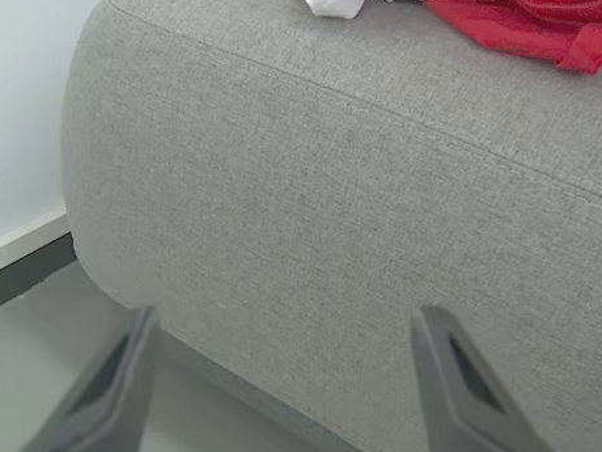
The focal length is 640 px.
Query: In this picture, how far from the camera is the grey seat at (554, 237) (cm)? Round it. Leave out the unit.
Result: 30
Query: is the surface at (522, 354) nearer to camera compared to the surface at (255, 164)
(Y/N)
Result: Y.
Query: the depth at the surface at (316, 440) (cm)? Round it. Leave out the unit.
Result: 44
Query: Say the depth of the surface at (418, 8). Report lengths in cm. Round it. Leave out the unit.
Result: 39
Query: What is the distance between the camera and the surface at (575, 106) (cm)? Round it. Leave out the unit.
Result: 33
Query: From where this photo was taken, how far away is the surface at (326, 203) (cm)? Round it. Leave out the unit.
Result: 35
